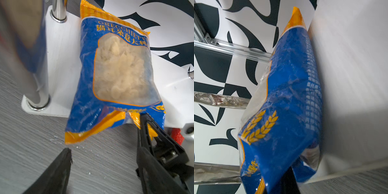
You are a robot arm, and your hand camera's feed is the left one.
tool tip to the blue-orange short-pasta bag at (116,75), distance please
Reply in plain English.
It's 12.1 cm.
